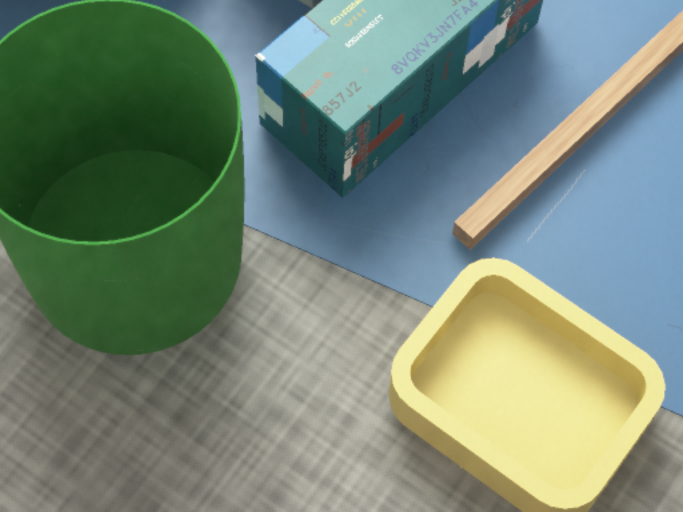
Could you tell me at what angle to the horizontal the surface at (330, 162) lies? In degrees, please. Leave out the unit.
90
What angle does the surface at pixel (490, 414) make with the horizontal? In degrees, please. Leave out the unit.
0
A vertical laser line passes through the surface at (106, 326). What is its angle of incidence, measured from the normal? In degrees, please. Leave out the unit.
87
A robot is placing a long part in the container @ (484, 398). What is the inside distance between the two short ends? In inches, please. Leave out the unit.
3
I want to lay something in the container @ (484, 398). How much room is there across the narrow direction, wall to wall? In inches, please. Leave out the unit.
2
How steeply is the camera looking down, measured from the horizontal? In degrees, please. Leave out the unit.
66
